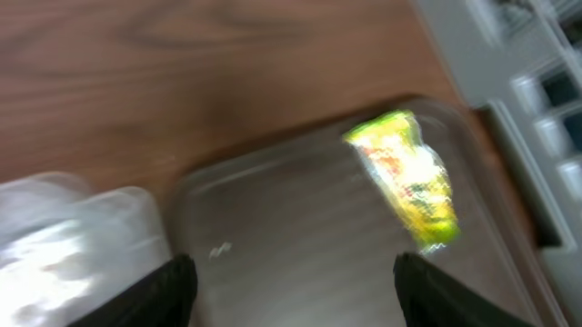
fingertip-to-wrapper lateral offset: 10.2cm to the right
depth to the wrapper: 27.3cm
